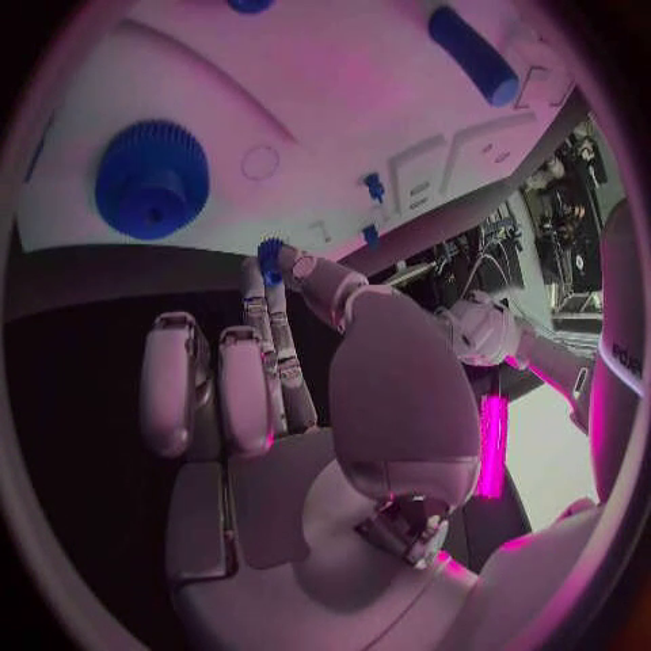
What distance separates the point at x=200, y=197 from the camera? (Unit: centimeters) Number only.
7.6
is the point at x=284, y=147 closer than 5.7cm to the camera
(Y/N)
N.
So how far away from us is the point at x=347, y=162 in this picture? (Unit: centimeters) Number only.
11.7
Where along the depth axis is the point at x=342, y=148, counting from the camera? (Unit: centimeters) Number only.
10.2
Is the distance from the camera to the point at x=216, y=140 greater than the distance to the point at x=280, y=144? (Y/N)
N.
